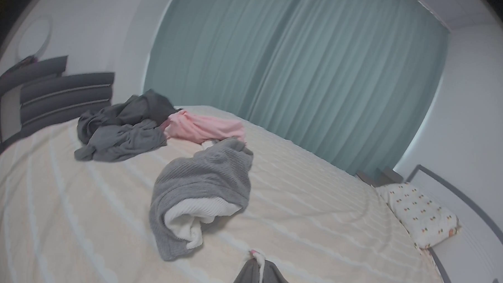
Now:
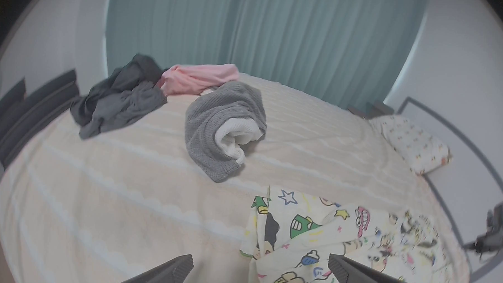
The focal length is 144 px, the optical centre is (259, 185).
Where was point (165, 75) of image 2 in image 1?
[171, 118]
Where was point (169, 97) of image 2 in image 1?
[170, 140]
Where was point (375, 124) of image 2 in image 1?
[382, 193]
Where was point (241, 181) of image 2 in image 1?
[190, 266]
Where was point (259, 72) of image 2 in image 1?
[276, 125]
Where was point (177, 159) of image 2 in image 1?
[137, 220]
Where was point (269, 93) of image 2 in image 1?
[276, 153]
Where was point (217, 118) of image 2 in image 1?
[171, 196]
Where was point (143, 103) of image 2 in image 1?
[139, 142]
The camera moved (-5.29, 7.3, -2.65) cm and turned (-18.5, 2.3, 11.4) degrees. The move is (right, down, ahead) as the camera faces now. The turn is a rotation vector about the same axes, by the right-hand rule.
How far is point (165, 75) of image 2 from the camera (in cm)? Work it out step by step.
In image 1: (171, 118)
Lens distortion: too large to triangulate
Depth ≈ 30.8 cm
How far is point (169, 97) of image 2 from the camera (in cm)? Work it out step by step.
In image 1: (170, 140)
Lens distortion: too large to triangulate
Depth ≈ 36.4 cm
